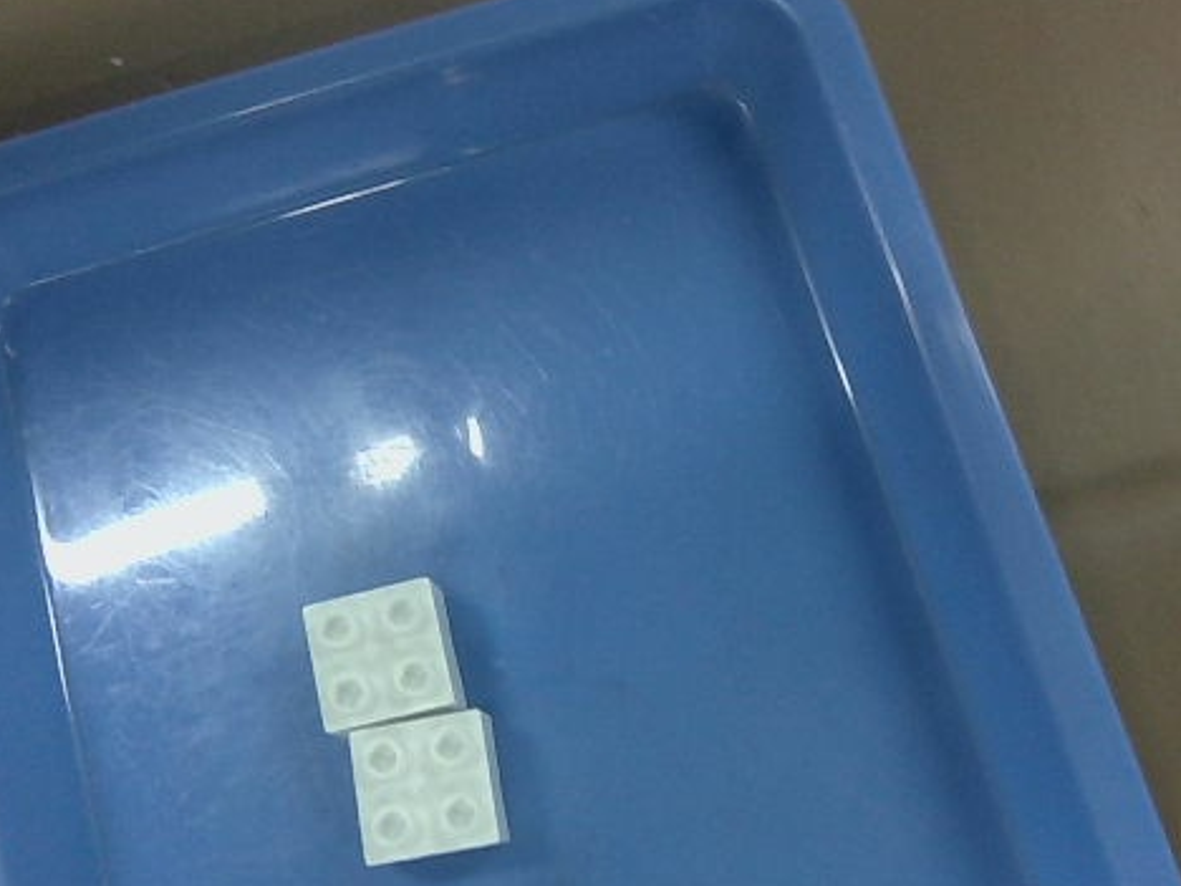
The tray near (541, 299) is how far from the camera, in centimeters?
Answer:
The tray near (541, 299) sits about 31.7 centimeters away.
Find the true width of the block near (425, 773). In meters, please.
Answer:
About 0.033 meters, judging by the image.
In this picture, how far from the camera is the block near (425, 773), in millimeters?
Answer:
273 millimeters from the camera.
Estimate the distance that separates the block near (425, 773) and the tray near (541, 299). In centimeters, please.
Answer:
Straight line: 13.1 centimeters.
